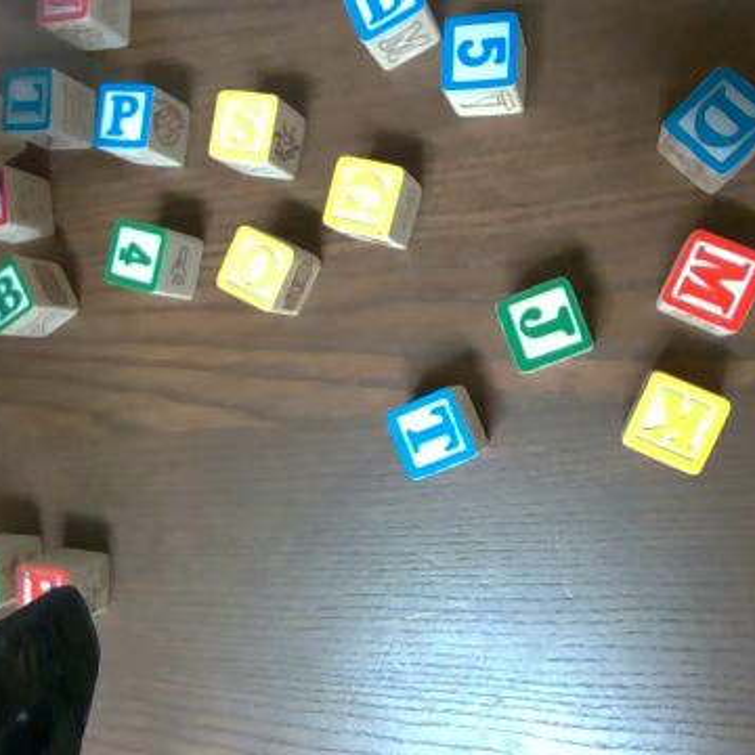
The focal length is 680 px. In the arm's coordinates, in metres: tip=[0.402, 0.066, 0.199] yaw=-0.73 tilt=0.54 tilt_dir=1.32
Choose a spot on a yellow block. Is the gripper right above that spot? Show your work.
Yellow block: pixel (256, 269)
Spot straight below the gripper: (543, 476)
Gap right in the picture ≈ -0.120 m
Gap up in the picture ≈ 0.089 m
Picture right, in the arm's axes = (cos(yaw), sin(yaw)) = (cos(-0.73), sin(-0.73)) = (0.745, -0.667)
Picture up, in the arm's axes = (-sin(yaw), cos(yaw)) = (0.667, 0.745)
Move = gap right · picture right + gap up · picture up = -0.120 · (0.745, -0.667) + 0.089 · (0.667, 0.745) = (-0.030, 0.146) m
New position = tip + move = (0.402, 0.066) + (-0.030, 0.146) = (0.372, 0.212) m
Distance to move = √((-0.030)² + 0.146²) = 0.149 m
Lined up (within 0.02 m)? 0.149 ≥ 0.02, so no
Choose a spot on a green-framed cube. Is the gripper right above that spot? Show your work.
Green-framed cube: pixel (154, 265)
Spot straight below the gripper: (543, 476)
Gap right in the picture ≈ -0.172 m
Gap up in the picture ≈ 0.093 m
Picture right, in the arm's axes = (cos(yaw), sin(yaw)) = (cos(-0.73), sin(-0.73)) = (0.745, -0.667)
Picture up, in the arm's axes = (-sin(yaw), cos(yaw)) = (0.667, 0.745)
Move = gap right · picture right + gap up · picture up = -0.172 · (0.745, -0.667) + 0.093 · (0.667, 0.745) = (-0.066, 0.184) m
New position = tip + move = (0.402, 0.066) + (-0.066, 0.184) = (0.336, 0.250) m
Distance to move = √((-0.066)² + 0.184²) = 0.195 m
Lined up (within 0.02 m)? 0.195 ≥ 0.02, so no
